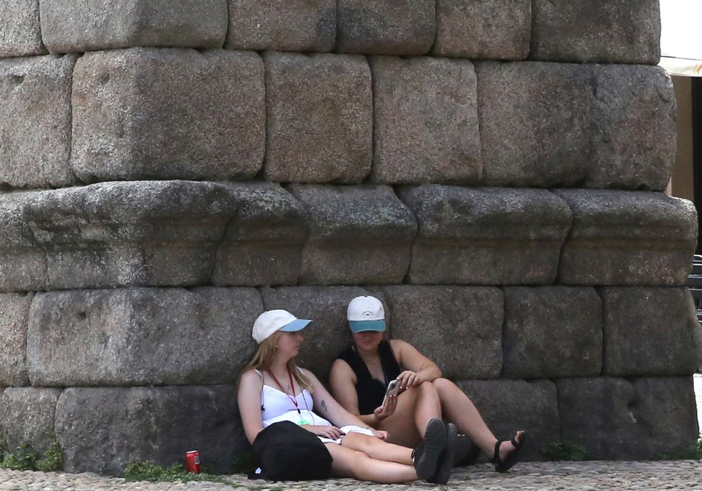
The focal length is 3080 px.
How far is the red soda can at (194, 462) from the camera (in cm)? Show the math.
Edges: (191, 450), (194, 473)
Physical span ≈ 11.8 cm
Span in pixels = √((194 - 191)² + (473 - 450)²) = 23 px
Depth = focal length · physical span / span in pixels = 3080 · 11.8 / 23 = 1580.2 cm
